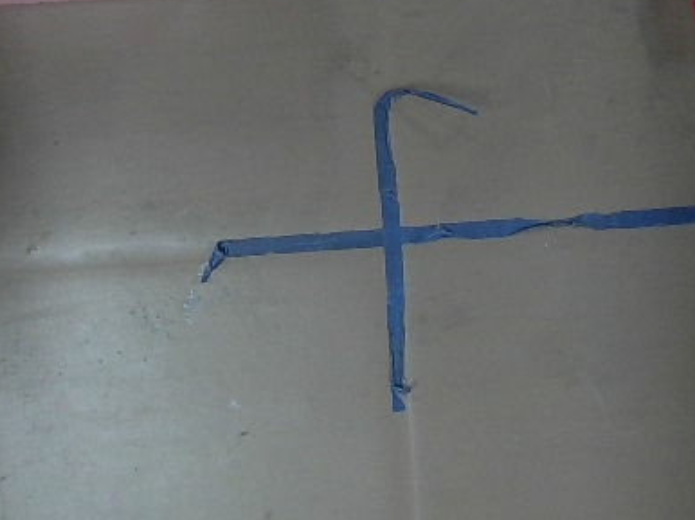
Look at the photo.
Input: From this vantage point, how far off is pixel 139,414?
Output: 0.487 m
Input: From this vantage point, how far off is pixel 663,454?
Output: 0.486 m
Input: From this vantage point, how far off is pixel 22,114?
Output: 0.468 m
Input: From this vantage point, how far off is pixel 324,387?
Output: 0.484 m
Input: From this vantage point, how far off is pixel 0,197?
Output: 0.474 m
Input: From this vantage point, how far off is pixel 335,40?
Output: 0.462 m
